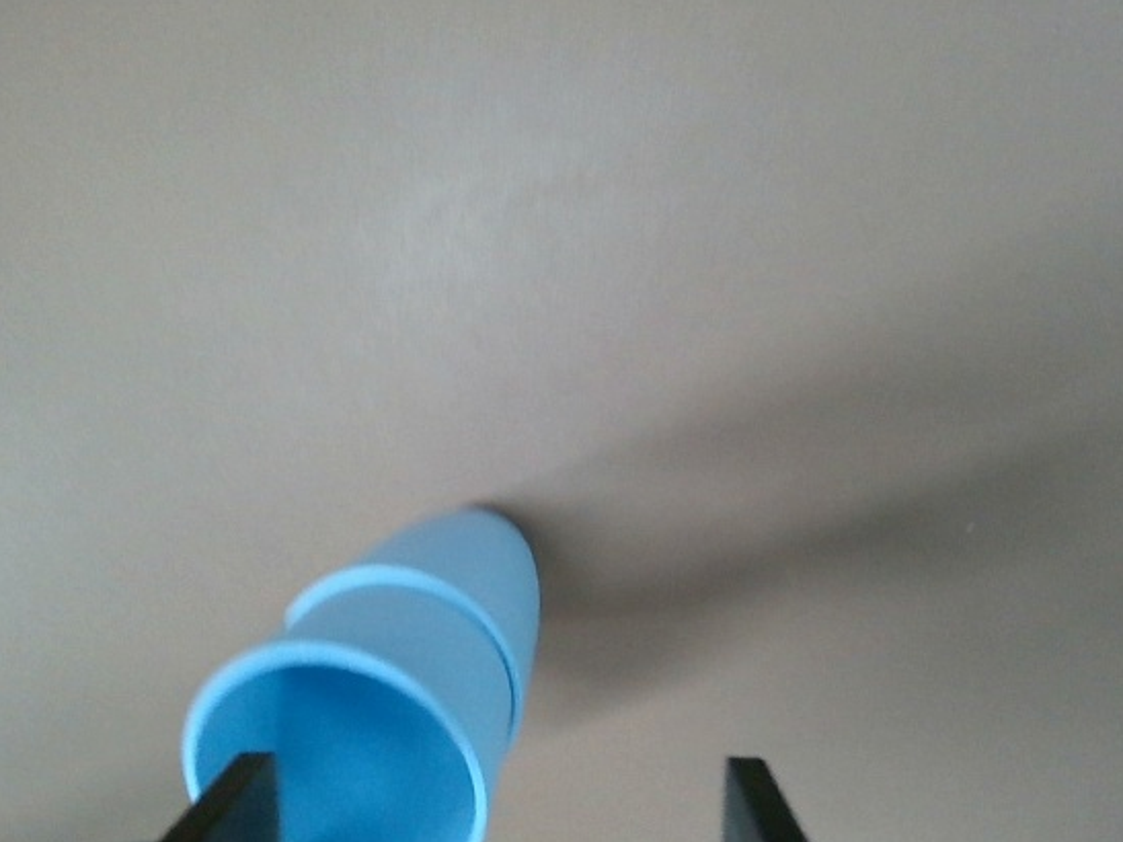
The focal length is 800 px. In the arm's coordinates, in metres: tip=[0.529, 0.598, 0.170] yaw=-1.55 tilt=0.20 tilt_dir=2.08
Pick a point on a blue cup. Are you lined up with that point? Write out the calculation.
Blue cup: at (413, 740)
Going straight down, the gripper lands at: (606, 546)
Gap right in the image ≈ -0.038 m
Gap up in the image ≈ -0.019 m
Image right, in the arm's axes = (cos(yaw), sin(yaw)) = (cos(-1.55), sin(-1.55)) = (0.021, -1.000)
Image up, in the arm's axes = (-sin(yaw), cos(yaw)) = (1.000, 0.021)
Move = gap right * image right + gap up * image up = -0.038 * (0.021, -1.000) + (-0.019) * (1.000, 0.021) = (-0.020, 0.038) m
Target = tip + move = (0.529, 0.598) + (-0.020, 0.038) = (0.509, 0.636) m
Length of the move = sqrt((-0.020)^2 + 0.038^2) = 0.043 m
Lined up (within 0.02 m)? 0.043 >= 0.02, so no
